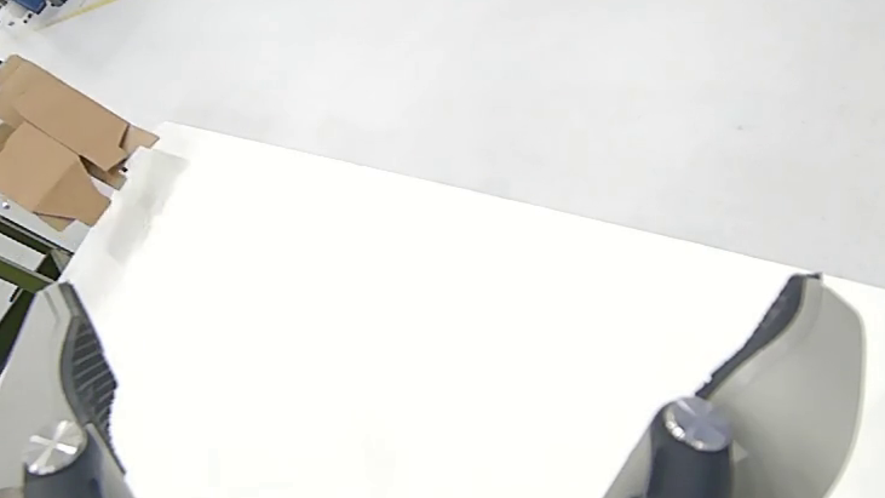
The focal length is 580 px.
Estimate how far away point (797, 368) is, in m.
0.073
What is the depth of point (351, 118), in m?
1.694
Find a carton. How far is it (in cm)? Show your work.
Location: (56, 142)
Opposite edges: (18, 204), (83, 93)
Size in pixels = √((83 - 18)² + (204 - 93)²) = 129 px
Real size ≈ 14.9 cm
Distance = focal length × real size / size in pixels = 580 × 14.9 / 129 = 67.0 cm
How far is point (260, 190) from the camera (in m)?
0.550
